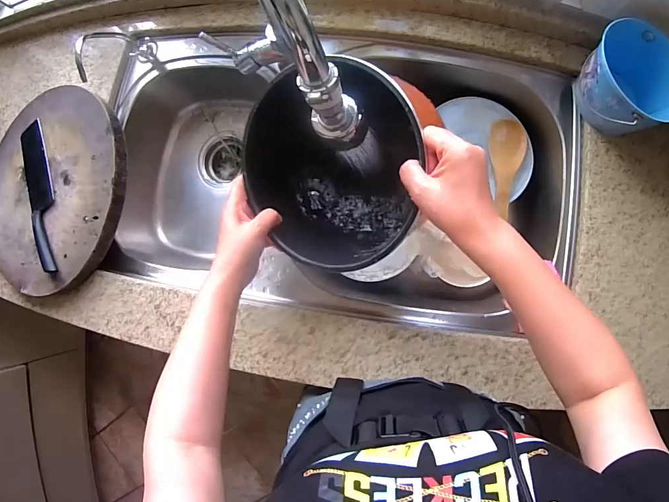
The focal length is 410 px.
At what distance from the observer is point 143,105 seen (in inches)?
29.81

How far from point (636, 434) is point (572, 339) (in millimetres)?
103

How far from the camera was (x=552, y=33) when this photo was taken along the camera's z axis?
51.2 centimetres

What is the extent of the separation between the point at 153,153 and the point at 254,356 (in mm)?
479

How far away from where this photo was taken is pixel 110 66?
2.050 ft

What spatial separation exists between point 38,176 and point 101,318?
10.90 inches

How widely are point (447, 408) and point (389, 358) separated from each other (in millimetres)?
169

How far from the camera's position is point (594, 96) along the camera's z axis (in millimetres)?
462

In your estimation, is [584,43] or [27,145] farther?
[27,145]

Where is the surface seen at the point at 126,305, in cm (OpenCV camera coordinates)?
(-33.5, 8.7, 59.7)

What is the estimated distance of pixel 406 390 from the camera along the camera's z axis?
0.436 m

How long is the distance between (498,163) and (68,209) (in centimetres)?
72.1

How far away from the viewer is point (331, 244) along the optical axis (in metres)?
0.528

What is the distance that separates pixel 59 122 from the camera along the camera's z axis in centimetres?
58.3

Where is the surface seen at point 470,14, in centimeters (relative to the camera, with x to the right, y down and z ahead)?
(19.9, -36.1, 52.4)

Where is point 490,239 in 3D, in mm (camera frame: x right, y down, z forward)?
(133, -10, 334)

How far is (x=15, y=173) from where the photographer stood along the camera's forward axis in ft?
1.965

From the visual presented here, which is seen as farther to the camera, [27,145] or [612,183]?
[27,145]

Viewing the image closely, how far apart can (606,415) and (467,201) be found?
0.222m

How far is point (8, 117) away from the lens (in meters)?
0.654
